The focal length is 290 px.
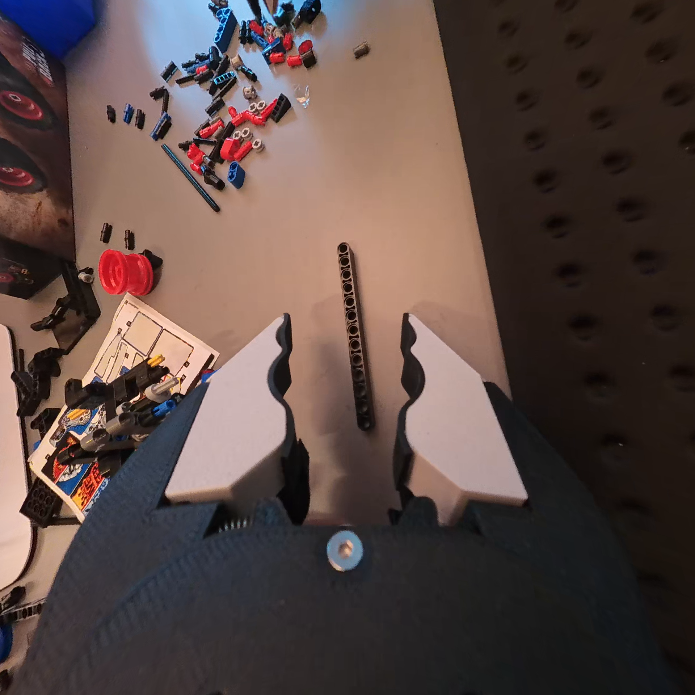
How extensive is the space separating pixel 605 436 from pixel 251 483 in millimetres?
119

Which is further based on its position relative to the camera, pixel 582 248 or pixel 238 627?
pixel 582 248

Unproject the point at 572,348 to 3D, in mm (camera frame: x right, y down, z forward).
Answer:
(86, 0, 111)

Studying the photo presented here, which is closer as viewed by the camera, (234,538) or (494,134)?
(234,538)

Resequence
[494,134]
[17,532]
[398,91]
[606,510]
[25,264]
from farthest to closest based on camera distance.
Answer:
[25,264] → [17,532] → [398,91] → [494,134] → [606,510]

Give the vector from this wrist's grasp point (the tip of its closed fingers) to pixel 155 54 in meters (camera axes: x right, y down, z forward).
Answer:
(-0.180, -0.258, 0.120)

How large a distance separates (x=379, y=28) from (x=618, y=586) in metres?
0.29

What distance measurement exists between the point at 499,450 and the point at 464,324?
0.09 m

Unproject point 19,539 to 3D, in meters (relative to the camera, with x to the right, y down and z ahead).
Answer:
(-0.245, 0.143, 0.218)

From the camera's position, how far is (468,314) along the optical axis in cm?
14.4

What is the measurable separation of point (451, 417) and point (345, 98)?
0.707ft

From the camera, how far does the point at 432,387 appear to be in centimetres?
8.9

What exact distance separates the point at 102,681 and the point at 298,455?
12.0 centimetres

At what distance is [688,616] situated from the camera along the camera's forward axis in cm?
8.9

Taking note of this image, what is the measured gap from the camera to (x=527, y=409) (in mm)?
122

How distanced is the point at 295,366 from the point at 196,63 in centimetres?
27.7

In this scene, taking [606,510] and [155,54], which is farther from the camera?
[155,54]

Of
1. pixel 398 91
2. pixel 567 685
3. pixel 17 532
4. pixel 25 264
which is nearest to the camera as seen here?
pixel 567 685

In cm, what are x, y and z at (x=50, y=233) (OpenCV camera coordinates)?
(-25.2, -9.7, 24.7)

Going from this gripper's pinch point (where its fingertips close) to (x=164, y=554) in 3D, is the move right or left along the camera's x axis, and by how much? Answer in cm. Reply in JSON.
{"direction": "left", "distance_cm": 3.3}

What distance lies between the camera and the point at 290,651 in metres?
0.04

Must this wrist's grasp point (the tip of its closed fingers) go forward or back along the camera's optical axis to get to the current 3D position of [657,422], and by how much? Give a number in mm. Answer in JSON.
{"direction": "back", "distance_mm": 53}

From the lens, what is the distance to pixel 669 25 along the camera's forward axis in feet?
0.39

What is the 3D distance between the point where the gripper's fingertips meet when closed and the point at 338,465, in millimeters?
77

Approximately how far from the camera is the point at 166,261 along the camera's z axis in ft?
0.72

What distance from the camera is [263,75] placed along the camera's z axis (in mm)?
219

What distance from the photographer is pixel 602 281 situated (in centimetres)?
11.1
